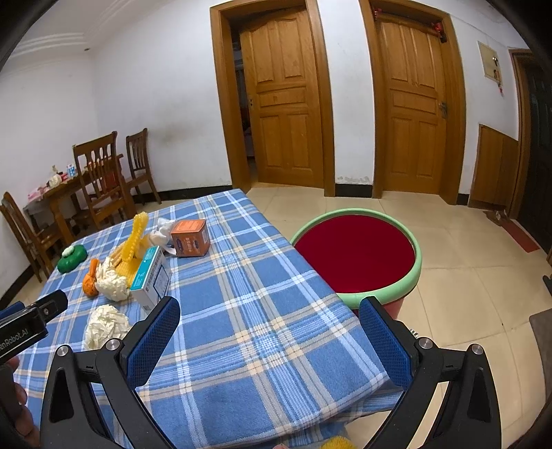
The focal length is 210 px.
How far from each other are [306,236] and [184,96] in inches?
80.33

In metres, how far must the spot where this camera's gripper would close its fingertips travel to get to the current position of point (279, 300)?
0.10

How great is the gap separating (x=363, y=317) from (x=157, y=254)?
9.89 inches

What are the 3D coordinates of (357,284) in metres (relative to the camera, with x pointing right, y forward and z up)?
(0.217, 0.500, -0.121)

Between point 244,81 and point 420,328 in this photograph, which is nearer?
point 420,328

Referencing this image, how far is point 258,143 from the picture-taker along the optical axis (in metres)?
2.16

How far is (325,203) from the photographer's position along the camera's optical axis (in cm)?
177.3

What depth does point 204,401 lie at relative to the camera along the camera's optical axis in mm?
133

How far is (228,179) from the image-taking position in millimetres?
2050

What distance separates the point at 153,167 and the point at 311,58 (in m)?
2.05

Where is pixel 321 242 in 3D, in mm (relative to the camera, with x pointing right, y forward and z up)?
(106, 448, -12)

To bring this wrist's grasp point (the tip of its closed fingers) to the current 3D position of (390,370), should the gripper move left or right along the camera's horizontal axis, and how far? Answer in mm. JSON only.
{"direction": "right", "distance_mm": 49}

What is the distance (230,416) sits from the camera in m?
0.12

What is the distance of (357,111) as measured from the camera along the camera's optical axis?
4.649 feet

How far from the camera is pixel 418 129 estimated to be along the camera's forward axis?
150.3 cm

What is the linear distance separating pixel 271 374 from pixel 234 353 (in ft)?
0.14

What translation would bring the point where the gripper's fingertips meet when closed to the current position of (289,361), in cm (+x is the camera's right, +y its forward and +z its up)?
(1.5, 3.3, -7.2)

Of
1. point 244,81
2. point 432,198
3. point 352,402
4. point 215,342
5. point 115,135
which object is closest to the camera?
point 352,402

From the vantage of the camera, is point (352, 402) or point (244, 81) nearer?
point (352, 402)

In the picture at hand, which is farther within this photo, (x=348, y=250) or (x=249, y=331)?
(x=348, y=250)

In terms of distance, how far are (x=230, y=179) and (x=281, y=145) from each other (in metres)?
0.63

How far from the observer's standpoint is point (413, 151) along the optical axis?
1.64 meters

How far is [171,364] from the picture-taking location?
16.4cm

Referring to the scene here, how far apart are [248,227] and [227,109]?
1731 millimetres

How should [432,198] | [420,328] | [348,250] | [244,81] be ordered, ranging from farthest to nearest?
[244,81]
[432,198]
[420,328]
[348,250]

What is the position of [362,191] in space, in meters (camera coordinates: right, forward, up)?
(0.820, 1.780, 0.407)

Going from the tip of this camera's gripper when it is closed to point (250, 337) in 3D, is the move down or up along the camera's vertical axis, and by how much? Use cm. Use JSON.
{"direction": "down", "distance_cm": 6.1}
